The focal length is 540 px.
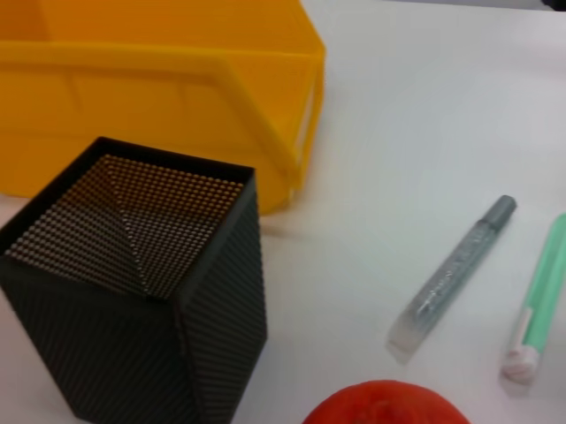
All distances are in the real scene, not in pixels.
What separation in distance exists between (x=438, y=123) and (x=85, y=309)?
331mm

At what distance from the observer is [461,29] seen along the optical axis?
1.803 ft

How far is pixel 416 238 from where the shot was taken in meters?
0.331

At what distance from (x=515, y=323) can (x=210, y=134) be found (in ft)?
0.617

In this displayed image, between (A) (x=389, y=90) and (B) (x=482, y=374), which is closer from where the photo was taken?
(B) (x=482, y=374)

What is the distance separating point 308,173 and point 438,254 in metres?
0.111

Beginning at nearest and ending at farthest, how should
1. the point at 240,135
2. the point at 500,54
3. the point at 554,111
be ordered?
the point at 240,135 < the point at 554,111 < the point at 500,54

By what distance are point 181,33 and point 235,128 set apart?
0.467ft

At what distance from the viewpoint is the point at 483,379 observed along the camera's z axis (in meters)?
0.257

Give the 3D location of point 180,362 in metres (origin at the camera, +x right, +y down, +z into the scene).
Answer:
(-0.032, 0.050, 0.180)

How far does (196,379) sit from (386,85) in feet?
1.159

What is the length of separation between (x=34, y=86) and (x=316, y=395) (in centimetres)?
21.7

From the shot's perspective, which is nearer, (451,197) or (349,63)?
(451,197)

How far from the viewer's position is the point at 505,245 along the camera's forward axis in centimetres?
32.2

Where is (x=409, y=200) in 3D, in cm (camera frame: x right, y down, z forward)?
(8.7, -0.9, 35.7)

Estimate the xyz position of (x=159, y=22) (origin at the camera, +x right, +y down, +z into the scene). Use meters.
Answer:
(-0.084, -0.137, 0.388)

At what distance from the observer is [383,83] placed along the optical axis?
1.561 feet

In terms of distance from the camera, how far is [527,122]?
42.0 centimetres

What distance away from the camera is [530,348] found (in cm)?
25.3

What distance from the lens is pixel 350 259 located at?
12.57 inches

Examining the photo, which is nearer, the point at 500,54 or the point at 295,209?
the point at 295,209

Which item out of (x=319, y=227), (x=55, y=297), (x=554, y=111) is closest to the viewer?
(x=55, y=297)

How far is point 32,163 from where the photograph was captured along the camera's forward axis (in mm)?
340
